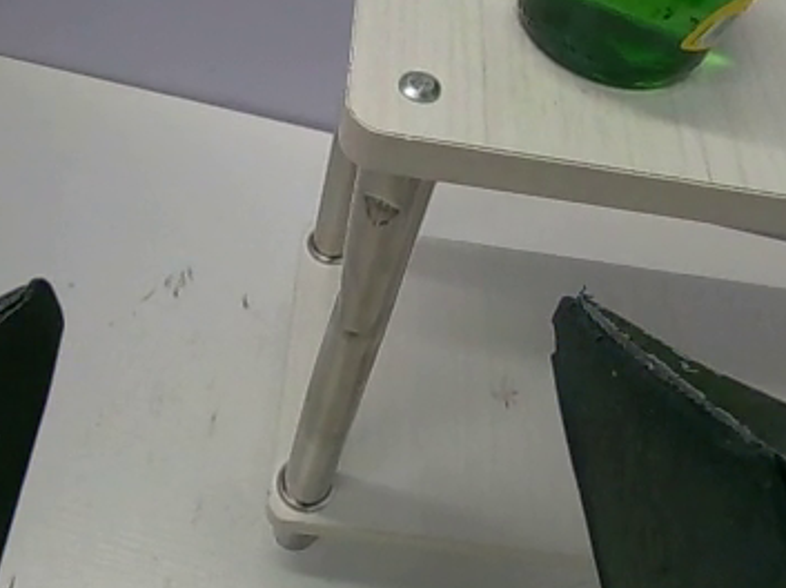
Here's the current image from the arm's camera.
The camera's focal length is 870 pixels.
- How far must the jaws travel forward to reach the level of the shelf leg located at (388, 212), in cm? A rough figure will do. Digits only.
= 9
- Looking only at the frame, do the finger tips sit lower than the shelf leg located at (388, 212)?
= Yes
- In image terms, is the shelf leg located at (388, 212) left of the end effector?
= No
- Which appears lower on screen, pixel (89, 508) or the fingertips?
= Pixel (89, 508)
